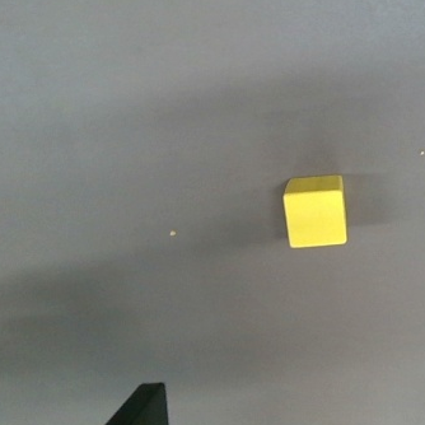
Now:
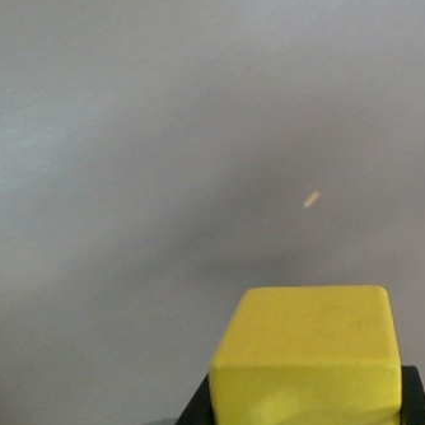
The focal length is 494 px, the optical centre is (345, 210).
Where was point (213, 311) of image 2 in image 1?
[102, 275]
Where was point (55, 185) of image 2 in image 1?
[31, 175]
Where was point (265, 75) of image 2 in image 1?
[170, 157]
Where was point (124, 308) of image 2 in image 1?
[48, 257]
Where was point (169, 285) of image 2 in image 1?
[81, 252]
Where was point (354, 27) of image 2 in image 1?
[224, 148]
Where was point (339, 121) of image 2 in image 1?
[204, 193]
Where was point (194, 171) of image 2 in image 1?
[115, 193]
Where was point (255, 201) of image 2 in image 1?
[145, 221]
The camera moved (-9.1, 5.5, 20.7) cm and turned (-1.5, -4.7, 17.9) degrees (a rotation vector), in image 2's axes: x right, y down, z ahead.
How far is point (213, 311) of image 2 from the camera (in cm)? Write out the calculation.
Match in image 1: (102, 275)
Lens distortion: small
Without the rotation = (102, 275) rotated by (1.5, 4.7, -17.9) degrees = (179, 323)
Disparity in x = 179 - 213 = -34 px
Pixels from centre = 179 - 345 = -166 px
Depth = (focal length * move right - pixels from centre * move ahead) / disparity = (494 * (-9.1) - (-166) * 20.7) / (-34) = (-4495.4 - (-3436.2)) / (-34) = -1059.2 / (-34) = 31.2 cm
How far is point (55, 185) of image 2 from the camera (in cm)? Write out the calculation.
Match in image 1: (31, 175)
Lens distortion: small
Without the rotation = (31, 175) rotated by (1.5, 4.7, -17.9) degrees = (87, 252)
Disparity in y = 252 - 185 = 67 px
Pixels from centre = 252 - 210 = 42 px
Depth = (focal length * move down - pixels from centre * move ahead) / disparity = (494 * 5.5 - 42 * 20.7) / 67 = (2717 - 869.4) / 67 = 1847.6 / 67 = 27.6 cm
